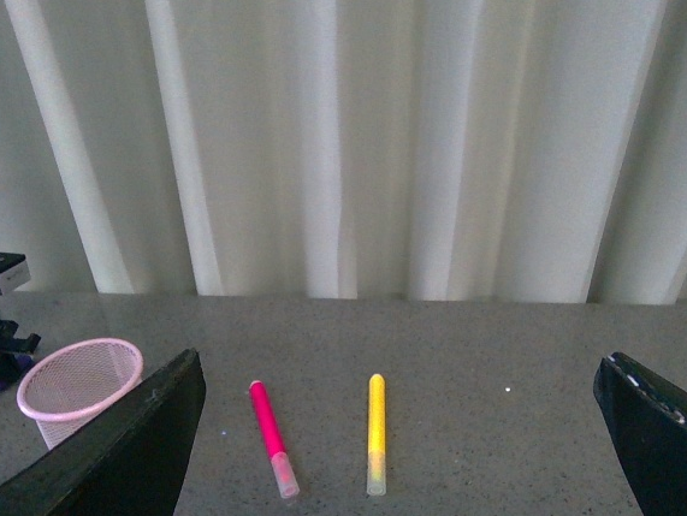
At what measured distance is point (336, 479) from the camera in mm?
407

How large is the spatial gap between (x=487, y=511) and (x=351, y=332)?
260 mm

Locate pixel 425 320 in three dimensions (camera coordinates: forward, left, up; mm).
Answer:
(608, -104, -79)

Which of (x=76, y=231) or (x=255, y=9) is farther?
(x=76, y=231)

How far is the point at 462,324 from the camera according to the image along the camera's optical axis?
59.8 centimetres

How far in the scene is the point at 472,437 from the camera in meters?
0.442

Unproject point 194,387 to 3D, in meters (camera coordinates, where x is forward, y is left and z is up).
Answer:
(0.096, 0.030, -0.026)

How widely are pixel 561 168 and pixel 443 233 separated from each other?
0.523ft

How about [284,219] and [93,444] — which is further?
[284,219]

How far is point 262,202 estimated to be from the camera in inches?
24.92

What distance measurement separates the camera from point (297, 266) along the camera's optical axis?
68.6 centimetres

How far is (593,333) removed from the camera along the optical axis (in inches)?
22.61

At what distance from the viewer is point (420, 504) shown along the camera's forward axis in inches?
15.11

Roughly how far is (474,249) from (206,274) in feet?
1.185

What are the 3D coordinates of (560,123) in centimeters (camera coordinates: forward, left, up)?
(54.5, -25.0, 15.6)

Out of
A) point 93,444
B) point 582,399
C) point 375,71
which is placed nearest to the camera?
point 93,444

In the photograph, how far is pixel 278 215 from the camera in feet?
2.143

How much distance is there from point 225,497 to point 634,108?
1.825ft

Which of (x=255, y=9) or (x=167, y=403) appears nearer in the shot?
(x=167, y=403)

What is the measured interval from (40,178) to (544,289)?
69.6 cm

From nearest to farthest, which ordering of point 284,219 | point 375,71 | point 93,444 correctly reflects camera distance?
point 93,444, point 375,71, point 284,219

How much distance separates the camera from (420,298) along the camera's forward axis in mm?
669

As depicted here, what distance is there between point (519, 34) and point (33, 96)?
0.581 m
